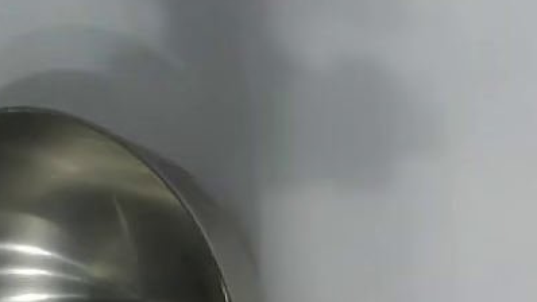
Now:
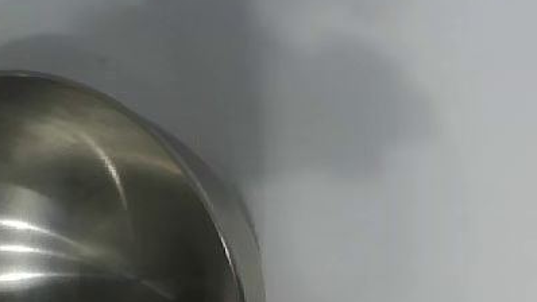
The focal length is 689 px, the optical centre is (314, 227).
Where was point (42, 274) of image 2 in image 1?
[51, 295]
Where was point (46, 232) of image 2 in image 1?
[56, 256]
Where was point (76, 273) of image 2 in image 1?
[84, 294]
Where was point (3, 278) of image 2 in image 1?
[14, 300]
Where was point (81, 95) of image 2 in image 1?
[86, 128]
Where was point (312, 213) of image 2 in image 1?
[304, 233]
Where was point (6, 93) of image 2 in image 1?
[16, 128]
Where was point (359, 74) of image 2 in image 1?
[345, 103]
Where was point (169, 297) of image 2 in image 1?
out of view
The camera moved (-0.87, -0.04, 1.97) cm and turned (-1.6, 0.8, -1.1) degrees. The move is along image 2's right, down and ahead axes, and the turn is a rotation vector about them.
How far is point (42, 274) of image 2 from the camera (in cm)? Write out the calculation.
Match in image 1: (51, 295)
Lens distortion: small
Without the rotation = (51, 295) rotated by (1.6, -0.8, 1.1) degrees = (39, 271)
Disparity in x = 39 - 42 = -3 px, too small to triangulate
Depth ≈ 36.5 cm
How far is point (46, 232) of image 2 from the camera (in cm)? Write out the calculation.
Match in image 1: (56, 256)
Lens distortion: small
Without the rotation = (56, 256) rotated by (1.6, -0.8, 1.1) degrees = (45, 232)
Disparity in x = 45 - 46 = -1 px, too small to triangulate
Depth ≈ 36.1 cm
